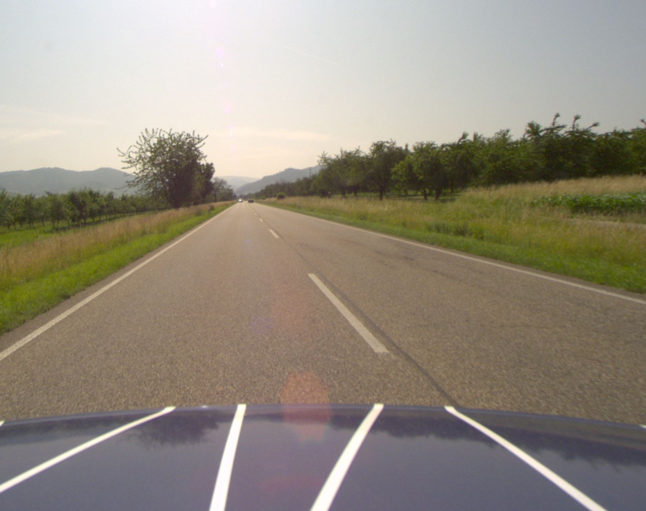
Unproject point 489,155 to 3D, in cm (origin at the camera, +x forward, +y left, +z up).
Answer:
(4547, -1669, 1054)

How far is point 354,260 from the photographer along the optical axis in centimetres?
1058

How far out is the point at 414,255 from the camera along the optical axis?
11.4 meters

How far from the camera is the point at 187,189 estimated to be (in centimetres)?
4647

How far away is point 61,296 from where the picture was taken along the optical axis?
6.17 meters

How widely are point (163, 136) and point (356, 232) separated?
39012 mm

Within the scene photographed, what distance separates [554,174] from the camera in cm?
4695

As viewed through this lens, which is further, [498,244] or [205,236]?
[205,236]

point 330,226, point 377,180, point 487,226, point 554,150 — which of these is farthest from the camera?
point 377,180

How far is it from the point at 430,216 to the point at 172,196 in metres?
33.5

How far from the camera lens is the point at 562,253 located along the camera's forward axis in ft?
36.6

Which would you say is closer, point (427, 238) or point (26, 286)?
point (26, 286)

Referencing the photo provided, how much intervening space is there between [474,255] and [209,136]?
137 ft

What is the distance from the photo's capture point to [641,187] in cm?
2972

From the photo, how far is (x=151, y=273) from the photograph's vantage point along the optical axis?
29.3ft

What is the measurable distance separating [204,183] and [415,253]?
51.9m

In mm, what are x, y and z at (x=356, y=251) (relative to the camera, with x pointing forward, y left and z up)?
(12178, -840, 131)

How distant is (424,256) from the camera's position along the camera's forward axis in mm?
11113

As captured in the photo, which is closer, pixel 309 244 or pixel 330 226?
pixel 309 244

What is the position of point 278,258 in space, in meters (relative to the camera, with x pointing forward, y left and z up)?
(11.05, 1.28, -0.08)

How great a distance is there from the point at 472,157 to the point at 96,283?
42.8 meters

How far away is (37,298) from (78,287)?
0.72 meters

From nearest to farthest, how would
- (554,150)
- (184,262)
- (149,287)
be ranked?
(149,287), (184,262), (554,150)
